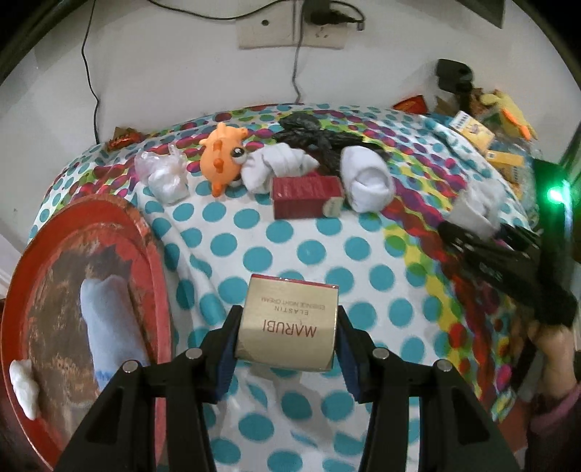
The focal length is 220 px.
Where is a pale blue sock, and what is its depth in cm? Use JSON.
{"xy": [104, 316], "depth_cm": 11.5}
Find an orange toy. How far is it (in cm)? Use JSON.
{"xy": [222, 153], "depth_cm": 18.5}
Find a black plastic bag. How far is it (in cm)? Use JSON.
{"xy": [312, 134], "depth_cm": 22.6}
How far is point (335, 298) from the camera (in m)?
0.098
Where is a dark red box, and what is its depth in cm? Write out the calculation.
Position in the image: (305, 196)
Edge pixels: (271, 198), (343, 194)
Size in the image = √((343 − 271)² + (198 − 194)²) = 72 px
Real size ≈ 6.3 cm
Depth = focal length × real size ÷ size in the image = 220 × 6.3 ÷ 72 = 19.2 cm
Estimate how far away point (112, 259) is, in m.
0.181
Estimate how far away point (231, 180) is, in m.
0.212
